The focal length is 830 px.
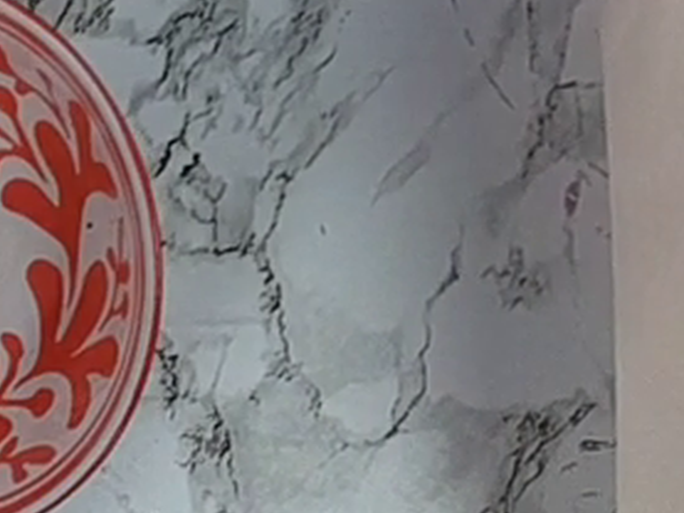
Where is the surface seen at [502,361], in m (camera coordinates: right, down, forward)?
(0.042, 0.028, 0.218)

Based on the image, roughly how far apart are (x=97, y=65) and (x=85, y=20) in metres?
0.012

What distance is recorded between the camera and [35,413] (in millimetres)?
181

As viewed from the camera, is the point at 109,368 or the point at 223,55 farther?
the point at 223,55

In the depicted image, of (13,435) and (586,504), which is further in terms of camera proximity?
(586,504)

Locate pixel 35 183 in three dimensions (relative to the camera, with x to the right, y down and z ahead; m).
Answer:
(-0.073, -0.016, 0.189)

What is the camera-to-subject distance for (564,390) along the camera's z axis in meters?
0.220

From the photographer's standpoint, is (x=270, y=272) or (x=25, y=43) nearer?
(x=25, y=43)

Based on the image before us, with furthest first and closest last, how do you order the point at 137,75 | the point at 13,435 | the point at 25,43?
the point at 137,75 → the point at 13,435 → the point at 25,43

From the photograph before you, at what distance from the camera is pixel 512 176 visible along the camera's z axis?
215 mm

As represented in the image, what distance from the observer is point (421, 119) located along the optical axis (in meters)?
0.212

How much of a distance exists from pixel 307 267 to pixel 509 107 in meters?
0.067

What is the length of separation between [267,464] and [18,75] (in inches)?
4.54

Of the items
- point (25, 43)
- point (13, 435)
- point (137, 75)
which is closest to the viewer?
point (25, 43)

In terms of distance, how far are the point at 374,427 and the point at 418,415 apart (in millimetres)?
12

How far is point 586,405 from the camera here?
0.727 ft

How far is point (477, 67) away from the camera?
0.212 metres

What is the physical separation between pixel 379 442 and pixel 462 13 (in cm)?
11.5

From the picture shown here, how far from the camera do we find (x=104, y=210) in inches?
6.96

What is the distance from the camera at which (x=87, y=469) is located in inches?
6.00

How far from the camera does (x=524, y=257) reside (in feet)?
0.711

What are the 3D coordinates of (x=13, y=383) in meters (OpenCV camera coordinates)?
(-0.078, 0.032, 0.188)
